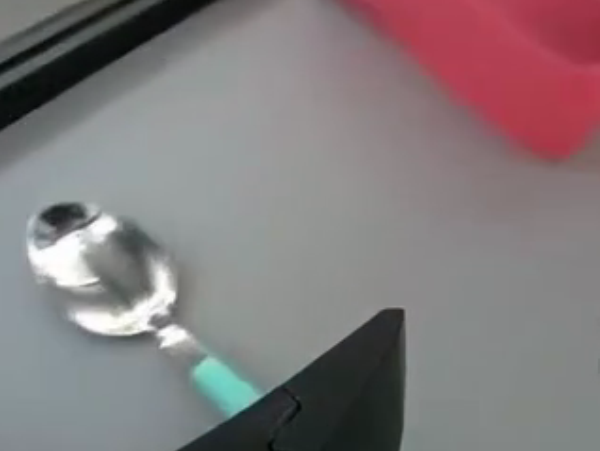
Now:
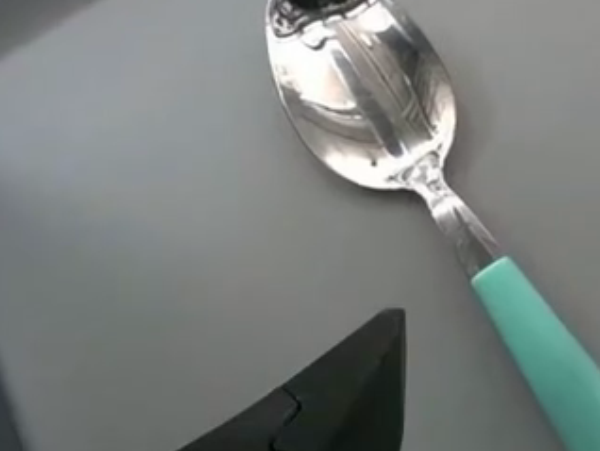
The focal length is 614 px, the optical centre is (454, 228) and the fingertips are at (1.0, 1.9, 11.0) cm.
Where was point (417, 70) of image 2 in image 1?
[139, 253]
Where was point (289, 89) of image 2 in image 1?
[46, 278]
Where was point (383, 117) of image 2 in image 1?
[119, 286]
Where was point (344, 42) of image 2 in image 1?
[88, 244]
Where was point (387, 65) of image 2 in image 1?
[118, 253]
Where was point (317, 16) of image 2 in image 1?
[68, 231]
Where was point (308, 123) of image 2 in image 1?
[61, 298]
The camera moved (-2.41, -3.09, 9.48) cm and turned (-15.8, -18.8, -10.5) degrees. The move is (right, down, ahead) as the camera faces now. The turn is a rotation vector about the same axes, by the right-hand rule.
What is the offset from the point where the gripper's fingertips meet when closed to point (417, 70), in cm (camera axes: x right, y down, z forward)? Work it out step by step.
In image 1: (139, 253)
Lens distortion: too large to triangulate
Depth by eye ~ 14.2 cm
Right of the camera = (x - centre x) * depth / focal length = (417 - 454) * 14.2 / 614 = -0.9 cm
Down from the camera = (y - centre y) * depth / focal length = (70 - 228) * 14.2 / 614 = -3.7 cm
From the fingertips = (right, down, depth) - fingertips = (-0.9, -3.7, 14.2) - (1.0, 1.9, 11.0) = (-1.9, -5.6, 3.2) cm
Between the fingers? no
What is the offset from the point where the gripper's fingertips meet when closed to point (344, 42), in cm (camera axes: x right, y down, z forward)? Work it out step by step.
In image 1: (88, 244)
Lens distortion: small, but there's too little parallax to triangulate reliably
Depth by eye ~ 14.3 cm
Right of the camera = (x - centre x) * depth / focal length = (344 - 454) * 14.3 / 614 = -2.6 cm
Down from the camera = (y - centre y) * depth / focal length = (42 - 228) * 14.3 / 614 = -4.3 cm
From the fingertips = (right, down, depth) - fingertips = (-2.6, -4.3, 14.3) - (1.0, 1.9, 11.0) = (-3.6, -6.2, 3.3) cm
Between the fingers? no
